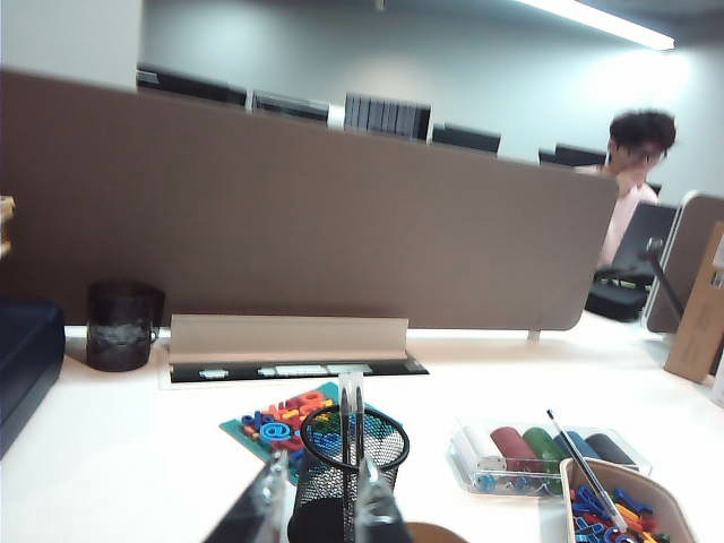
distance from camera to the dark mug at pixel <119, 326>?
1. 1350mm
2. 630mm
3. 2891mm
4. 294mm
2
Can you tell how far pixel <201, 404> is from the camera?
1. 601mm
2. 1063mm
3. 340mm
4. 1880mm
1
For this image, determine the depth of the tray at pixel <645, 490>.
1. 839mm
2. 1353mm
3. 520mm
3
Work out how far pixel <41, 484> is from the camera's viewpoint.
1. 437mm
2. 127mm
3. 235mm
4. 68mm
1
Tell me the distance between the camera and pixel <317, 364>.
1. 533mm
2. 759mm
3. 374mm
2
Please give distance of pixel <41, 484> from the tray at pixel <645, 490>.
1. 336mm
2. 565mm
2
Tell me how far it is between pixel <62, 221> and the dark mug at pixel <119, 326>.
1. 432mm
2. 729mm
3. 152mm
4. 256mm
3
